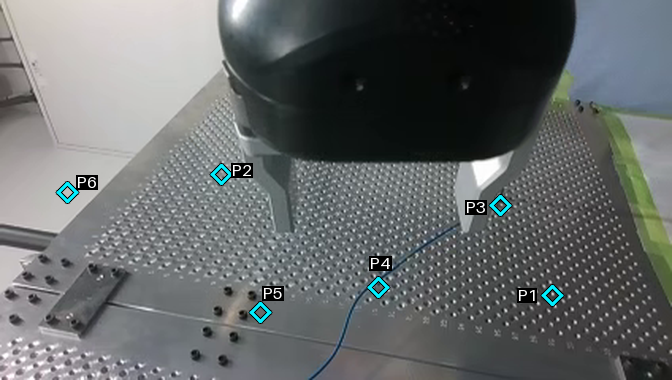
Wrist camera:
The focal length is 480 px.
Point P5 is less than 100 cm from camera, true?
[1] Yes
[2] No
1
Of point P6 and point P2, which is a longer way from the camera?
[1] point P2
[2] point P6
2
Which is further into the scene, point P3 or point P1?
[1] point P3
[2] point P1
1
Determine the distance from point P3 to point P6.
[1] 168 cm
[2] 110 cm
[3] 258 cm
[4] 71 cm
1
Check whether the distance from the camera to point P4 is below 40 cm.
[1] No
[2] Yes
1
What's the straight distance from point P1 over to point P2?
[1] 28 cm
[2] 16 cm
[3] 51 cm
3
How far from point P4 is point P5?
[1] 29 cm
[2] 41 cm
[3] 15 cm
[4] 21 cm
3
